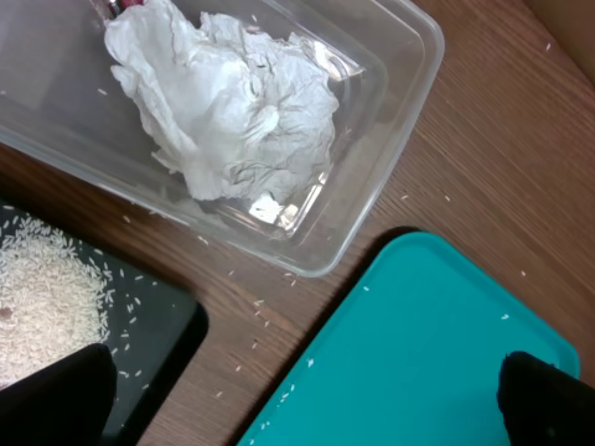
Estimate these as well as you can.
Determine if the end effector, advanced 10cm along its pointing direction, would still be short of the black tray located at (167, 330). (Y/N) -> Y.
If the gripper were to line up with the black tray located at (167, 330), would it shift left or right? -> Left.
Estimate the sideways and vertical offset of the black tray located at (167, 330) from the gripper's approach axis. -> 12.1cm left, then 16.2cm down.
